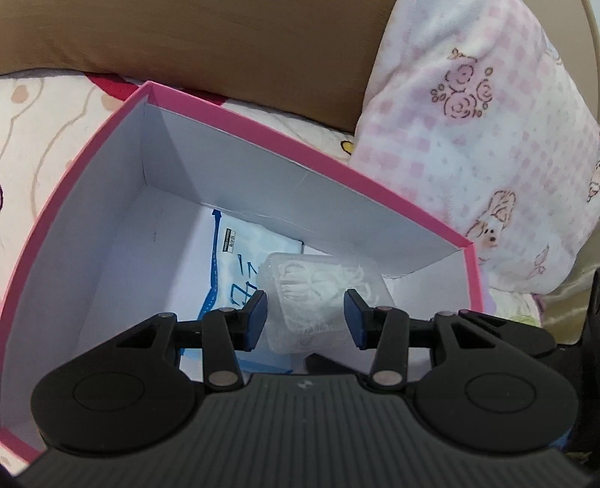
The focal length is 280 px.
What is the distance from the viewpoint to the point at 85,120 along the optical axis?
0.674ft

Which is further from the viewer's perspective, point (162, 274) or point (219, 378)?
point (162, 274)

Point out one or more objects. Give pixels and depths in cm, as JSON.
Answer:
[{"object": "pink-rimmed white cardboard box", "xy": [337, 164], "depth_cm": 18.1}, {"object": "blue-white tissue packet", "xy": [239, 274], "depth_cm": 20.0}]

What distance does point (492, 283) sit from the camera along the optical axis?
388mm

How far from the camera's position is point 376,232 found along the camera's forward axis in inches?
9.19

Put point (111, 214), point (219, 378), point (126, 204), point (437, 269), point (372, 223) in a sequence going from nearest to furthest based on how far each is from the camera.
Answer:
point (219, 378), point (111, 214), point (126, 204), point (372, 223), point (437, 269)

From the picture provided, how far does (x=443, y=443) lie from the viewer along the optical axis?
0.121 ft

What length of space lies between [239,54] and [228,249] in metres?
0.180

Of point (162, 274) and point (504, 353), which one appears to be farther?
point (162, 274)

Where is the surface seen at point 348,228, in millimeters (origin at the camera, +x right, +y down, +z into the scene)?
(40, -1, 234)

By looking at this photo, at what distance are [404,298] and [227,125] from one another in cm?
24.2

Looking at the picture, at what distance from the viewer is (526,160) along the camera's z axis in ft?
0.834

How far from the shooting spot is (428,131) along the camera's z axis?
250 millimetres

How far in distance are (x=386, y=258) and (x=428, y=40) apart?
229mm

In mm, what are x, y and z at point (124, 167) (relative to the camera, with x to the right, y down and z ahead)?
(-117, -42, 154)

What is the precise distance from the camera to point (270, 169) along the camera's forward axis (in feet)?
0.620

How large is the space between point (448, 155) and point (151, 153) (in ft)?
0.900

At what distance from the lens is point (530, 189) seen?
11.12 inches
